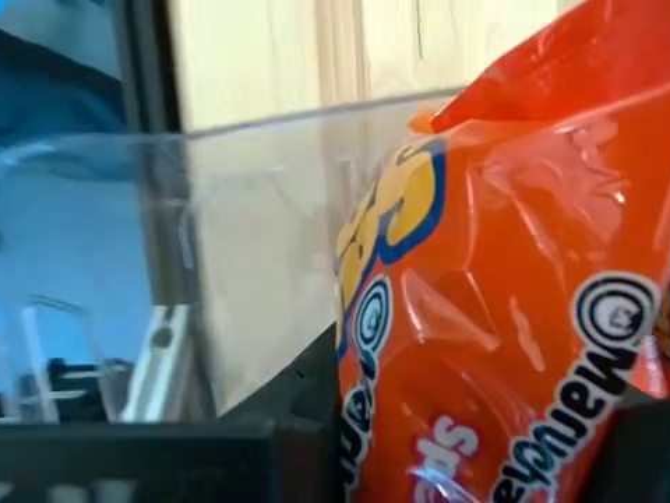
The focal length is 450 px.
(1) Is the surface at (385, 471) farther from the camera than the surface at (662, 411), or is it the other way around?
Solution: surface at (385, 471)
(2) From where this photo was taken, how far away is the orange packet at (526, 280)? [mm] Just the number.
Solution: 53
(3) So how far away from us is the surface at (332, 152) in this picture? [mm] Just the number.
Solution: 224
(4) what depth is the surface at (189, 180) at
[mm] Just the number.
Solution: 233
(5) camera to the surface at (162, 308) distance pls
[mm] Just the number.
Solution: 240
